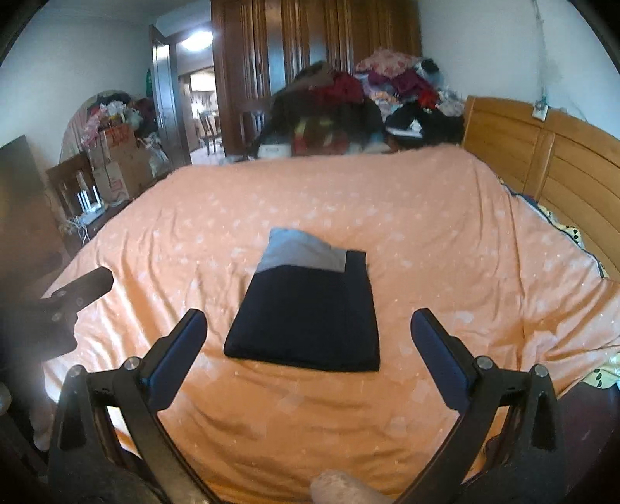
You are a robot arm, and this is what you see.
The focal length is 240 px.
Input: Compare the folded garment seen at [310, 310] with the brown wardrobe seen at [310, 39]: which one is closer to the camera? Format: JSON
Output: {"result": "folded garment"}
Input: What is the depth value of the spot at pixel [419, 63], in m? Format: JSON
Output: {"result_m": 1.427}
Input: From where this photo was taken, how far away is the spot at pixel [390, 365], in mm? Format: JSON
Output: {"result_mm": 332}
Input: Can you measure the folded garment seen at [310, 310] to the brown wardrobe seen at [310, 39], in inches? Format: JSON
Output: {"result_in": 89.5}
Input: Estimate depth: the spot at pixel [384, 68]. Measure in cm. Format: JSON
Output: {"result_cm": 141.3}
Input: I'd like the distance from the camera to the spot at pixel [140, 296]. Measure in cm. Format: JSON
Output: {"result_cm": 47.2}
